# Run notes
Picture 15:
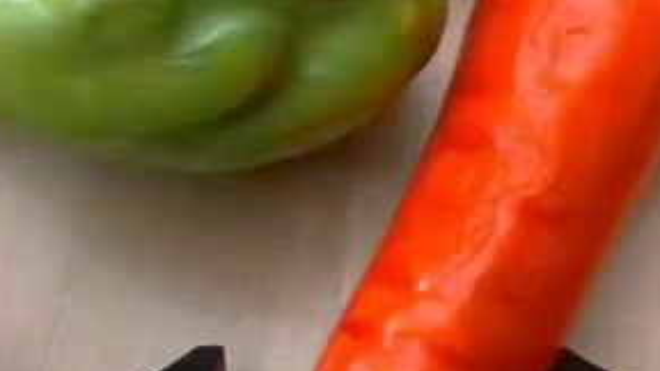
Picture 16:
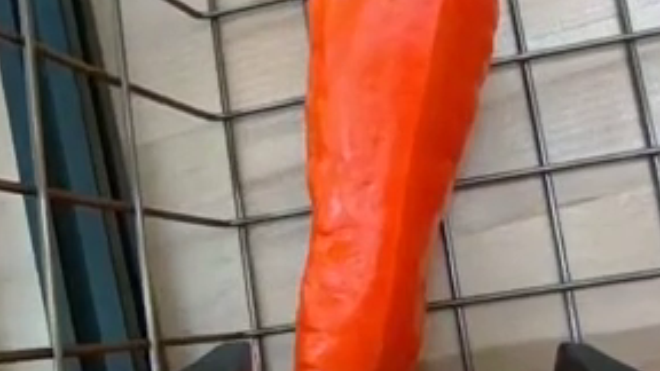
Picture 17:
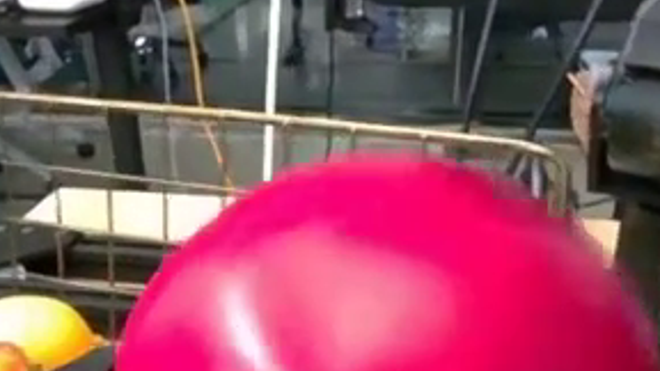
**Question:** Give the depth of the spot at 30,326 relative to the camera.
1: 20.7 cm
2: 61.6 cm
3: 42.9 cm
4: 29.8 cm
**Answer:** 4

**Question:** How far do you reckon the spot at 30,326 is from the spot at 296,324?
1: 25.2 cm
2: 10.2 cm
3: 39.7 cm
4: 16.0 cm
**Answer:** 1

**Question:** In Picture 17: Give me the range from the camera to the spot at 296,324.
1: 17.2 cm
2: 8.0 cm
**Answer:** 2

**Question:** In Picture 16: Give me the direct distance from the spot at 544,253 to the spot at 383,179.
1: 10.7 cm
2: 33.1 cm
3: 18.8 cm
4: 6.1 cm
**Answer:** 4

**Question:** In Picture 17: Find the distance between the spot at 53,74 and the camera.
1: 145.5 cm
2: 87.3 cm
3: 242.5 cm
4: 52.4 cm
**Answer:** 3

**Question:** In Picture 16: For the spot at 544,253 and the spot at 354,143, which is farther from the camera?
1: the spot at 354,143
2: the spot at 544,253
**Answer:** 2

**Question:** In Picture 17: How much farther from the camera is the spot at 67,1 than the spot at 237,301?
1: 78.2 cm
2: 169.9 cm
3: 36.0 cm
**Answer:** 2

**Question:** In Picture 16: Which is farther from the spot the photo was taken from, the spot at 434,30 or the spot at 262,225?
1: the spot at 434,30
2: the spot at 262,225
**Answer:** 2

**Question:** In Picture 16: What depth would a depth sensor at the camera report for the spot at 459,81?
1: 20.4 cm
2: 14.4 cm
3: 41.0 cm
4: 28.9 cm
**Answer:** 2

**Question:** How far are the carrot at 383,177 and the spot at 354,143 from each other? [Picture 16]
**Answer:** 0.9 cm

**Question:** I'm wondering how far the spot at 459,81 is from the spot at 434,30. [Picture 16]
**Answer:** 1.1 cm

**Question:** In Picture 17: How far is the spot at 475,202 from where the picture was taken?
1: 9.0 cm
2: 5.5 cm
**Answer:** 1

